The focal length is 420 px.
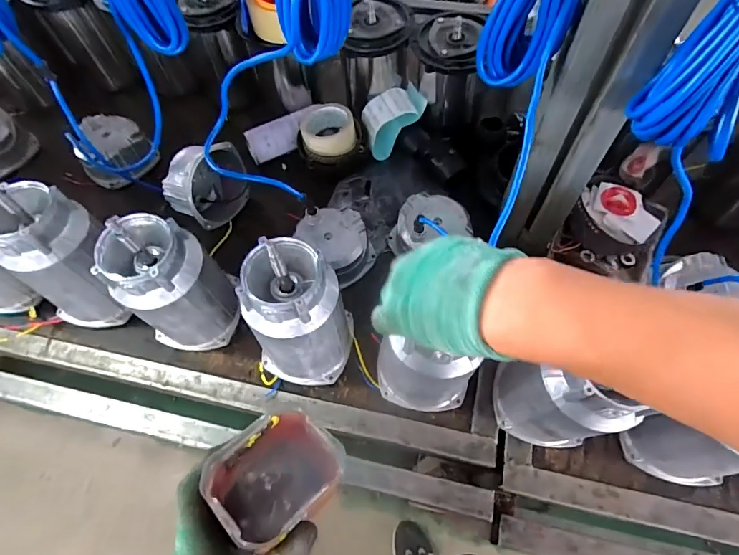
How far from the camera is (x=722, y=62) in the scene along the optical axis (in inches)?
12.96

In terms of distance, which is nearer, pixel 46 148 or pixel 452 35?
pixel 452 35

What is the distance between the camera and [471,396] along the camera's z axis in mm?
603

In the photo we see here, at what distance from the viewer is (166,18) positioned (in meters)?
0.479

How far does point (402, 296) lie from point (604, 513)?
1.508ft

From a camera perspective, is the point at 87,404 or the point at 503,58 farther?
the point at 87,404

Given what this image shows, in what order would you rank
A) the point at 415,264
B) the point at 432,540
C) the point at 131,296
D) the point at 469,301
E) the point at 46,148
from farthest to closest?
1. the point at 432,540
2. the point at 46,148
3. the point at 131,296
4. the point at 415,264
5. the point at 469,301

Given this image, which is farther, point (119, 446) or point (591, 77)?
point (119, 446)

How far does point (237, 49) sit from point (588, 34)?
66.7 cm

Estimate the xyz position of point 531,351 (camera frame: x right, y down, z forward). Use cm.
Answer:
(9.7, 4.4, 25.1)

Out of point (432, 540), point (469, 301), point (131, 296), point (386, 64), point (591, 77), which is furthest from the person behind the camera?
point (432, 540)

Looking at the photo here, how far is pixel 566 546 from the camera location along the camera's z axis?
0.521m

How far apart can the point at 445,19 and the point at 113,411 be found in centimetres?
80.5

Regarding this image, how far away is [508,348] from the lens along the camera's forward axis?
0.845ft

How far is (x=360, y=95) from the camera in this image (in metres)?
0.802

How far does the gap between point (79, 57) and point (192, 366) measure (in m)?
0.744

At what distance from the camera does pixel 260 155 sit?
789 mm

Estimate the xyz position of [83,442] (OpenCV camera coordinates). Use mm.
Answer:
(-900, 517, 1317)

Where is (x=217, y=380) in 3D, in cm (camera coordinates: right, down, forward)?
(-23.2, 15.7, 63.9)

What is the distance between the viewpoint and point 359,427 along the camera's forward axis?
0.603m

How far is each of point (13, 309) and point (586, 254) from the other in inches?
37.50

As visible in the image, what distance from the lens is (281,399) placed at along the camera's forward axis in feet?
2.032

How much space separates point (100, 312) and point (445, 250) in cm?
59.6
